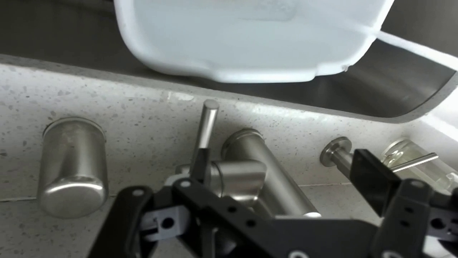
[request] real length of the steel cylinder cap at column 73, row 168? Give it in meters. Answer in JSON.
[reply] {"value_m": 0.078}
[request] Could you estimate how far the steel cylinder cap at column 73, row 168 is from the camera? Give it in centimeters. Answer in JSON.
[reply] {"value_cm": 17.6}
